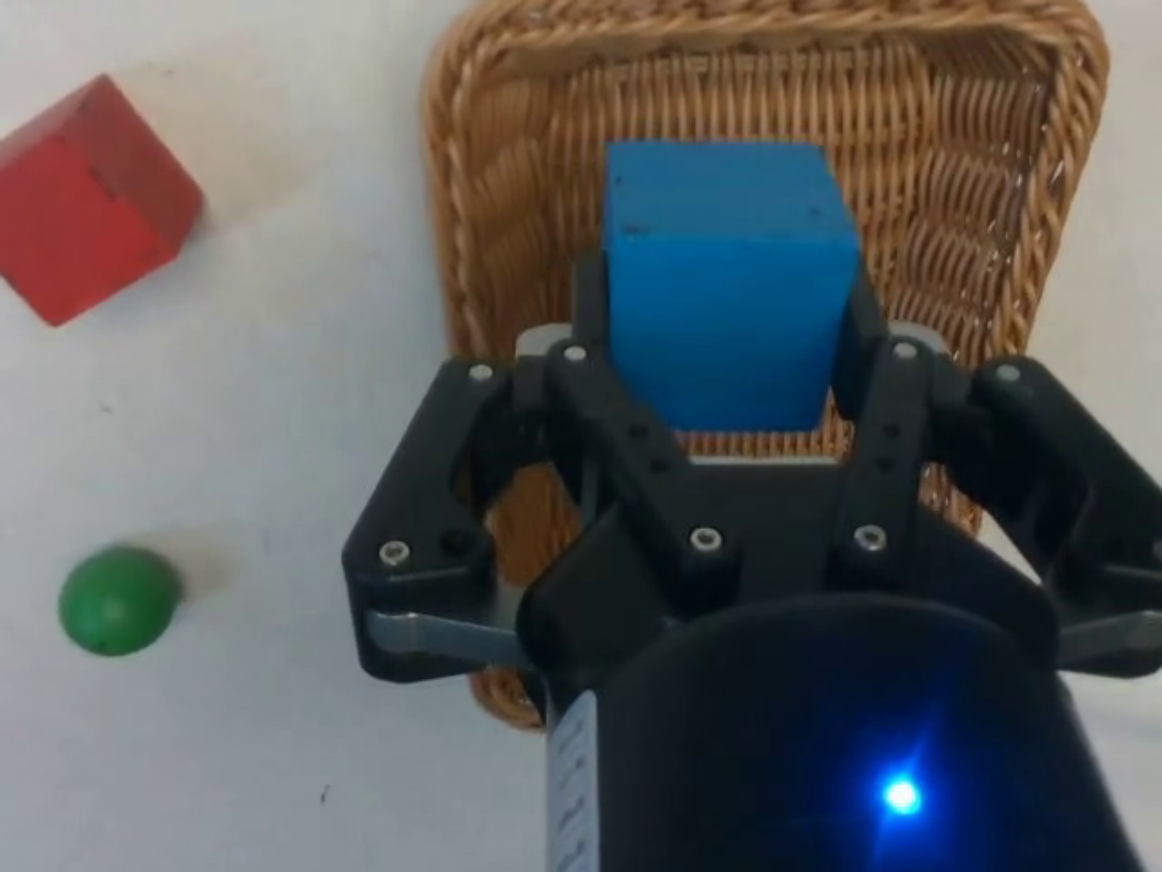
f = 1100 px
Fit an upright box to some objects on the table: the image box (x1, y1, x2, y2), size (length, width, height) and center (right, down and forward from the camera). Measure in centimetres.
- green ball: [58, 547, 182, 656]; [4.1, 3.0, 4.2]; [-18.6, 6.1, 45.3] cm

